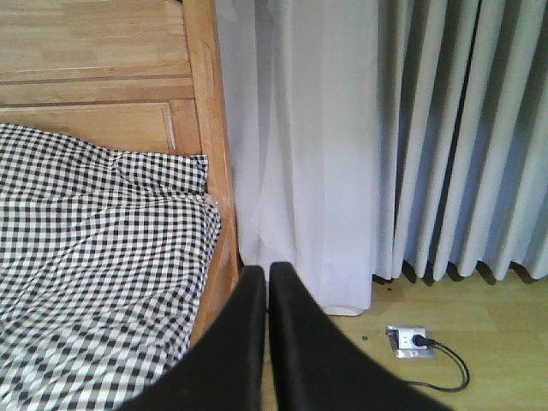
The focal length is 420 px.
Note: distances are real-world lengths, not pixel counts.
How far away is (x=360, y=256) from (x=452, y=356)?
0.385 meters

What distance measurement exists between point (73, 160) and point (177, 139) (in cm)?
25.0

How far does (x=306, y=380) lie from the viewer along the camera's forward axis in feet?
0.216

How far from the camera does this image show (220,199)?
1143 mm

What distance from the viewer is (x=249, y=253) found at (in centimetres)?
125.0

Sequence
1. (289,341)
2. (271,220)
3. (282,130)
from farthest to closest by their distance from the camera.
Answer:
(271,220) → (282,130) → (289,341)

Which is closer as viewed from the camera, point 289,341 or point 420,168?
point 289,341

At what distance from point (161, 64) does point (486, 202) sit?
3.463 feet

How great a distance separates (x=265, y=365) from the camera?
10.5cm

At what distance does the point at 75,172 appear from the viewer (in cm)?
99.0

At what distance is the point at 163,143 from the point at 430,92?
29.34 inches

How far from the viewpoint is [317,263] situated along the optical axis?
1267 millimetres

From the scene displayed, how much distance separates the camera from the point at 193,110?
1050 millimetres

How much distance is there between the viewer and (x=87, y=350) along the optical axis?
0.584 meters

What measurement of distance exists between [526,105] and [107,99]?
1.162 m

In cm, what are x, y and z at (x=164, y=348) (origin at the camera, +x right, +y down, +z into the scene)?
(-14.4, 23.1, 61.4)

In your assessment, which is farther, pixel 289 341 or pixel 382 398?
pixel 289 341

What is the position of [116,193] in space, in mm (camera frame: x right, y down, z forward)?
(-342, 13, 984)

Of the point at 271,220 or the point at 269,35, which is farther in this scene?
the point at 271,220

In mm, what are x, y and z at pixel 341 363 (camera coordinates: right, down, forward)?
(13, 29, 72)

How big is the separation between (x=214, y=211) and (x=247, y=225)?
187mm

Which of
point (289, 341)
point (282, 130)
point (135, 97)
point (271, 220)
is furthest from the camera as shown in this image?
point (271, 220)

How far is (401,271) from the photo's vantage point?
1.484 meters
